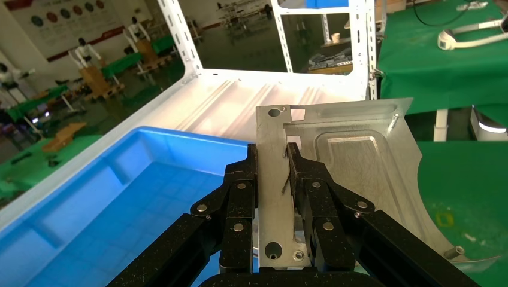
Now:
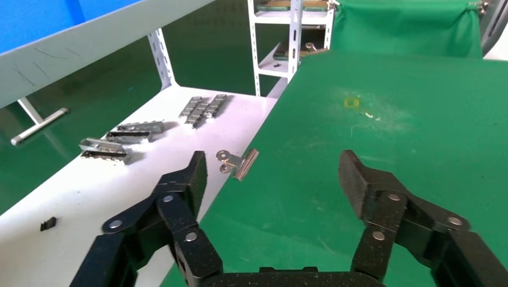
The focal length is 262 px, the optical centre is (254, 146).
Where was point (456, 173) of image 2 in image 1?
out of view
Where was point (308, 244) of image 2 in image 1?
out of view
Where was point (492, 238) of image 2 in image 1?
out of view
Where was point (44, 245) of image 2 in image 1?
out of view
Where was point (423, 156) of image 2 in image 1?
out of view
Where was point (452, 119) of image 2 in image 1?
out of view
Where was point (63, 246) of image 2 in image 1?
out of view
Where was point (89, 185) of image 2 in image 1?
out of view
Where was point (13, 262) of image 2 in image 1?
out of view
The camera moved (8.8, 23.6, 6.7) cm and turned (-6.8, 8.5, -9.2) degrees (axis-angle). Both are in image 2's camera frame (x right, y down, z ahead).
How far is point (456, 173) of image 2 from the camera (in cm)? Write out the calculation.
In image 1: out of view, so can't triangulate
Depth ≈ 39.2 cm
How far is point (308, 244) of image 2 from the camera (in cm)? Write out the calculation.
In image 1: out of view, so can't triangulate
Depth ≈ 31.9 cm
